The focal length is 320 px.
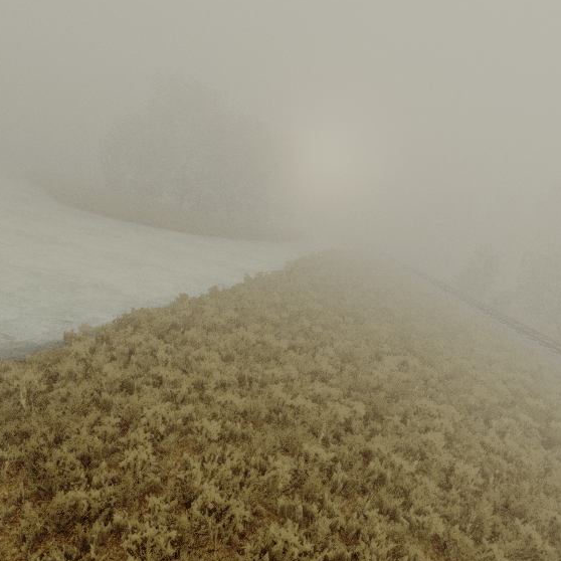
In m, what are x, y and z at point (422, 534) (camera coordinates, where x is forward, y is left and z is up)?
(5.61, -2.56, -4.57)

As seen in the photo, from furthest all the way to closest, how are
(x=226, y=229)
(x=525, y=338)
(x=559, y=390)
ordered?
(x=226, y=229) > (x=525, y=338) > (x=559, y=390)

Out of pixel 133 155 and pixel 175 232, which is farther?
pixel 133 155

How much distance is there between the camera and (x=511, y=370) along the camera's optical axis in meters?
15.0

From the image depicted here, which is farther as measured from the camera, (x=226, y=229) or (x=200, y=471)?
(x=226, y=229)

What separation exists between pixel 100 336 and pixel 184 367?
263 centimetres

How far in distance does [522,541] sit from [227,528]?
5394mm

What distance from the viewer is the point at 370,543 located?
16.6 ft

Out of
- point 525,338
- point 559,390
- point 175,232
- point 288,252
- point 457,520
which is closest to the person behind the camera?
point 457,520

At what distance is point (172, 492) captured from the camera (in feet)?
16.9

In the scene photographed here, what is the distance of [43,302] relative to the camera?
11.5 m

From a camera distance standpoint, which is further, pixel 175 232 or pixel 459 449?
pixel 175 232

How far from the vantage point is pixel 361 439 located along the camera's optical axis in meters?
7.04

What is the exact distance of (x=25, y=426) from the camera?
5414 millimetres

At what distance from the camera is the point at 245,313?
1335cm

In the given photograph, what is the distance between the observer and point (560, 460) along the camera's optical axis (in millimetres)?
8718

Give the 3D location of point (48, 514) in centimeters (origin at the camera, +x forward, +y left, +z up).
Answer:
(442, 325, -328)

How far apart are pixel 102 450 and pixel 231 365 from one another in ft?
12.7
